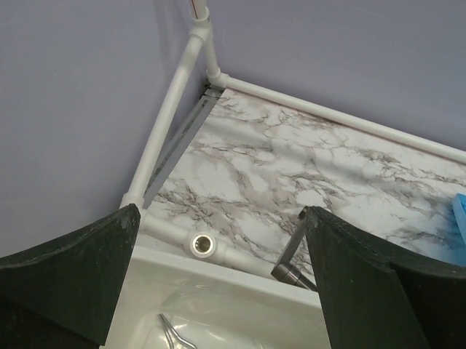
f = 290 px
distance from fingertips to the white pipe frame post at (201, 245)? 28.4 centimetres
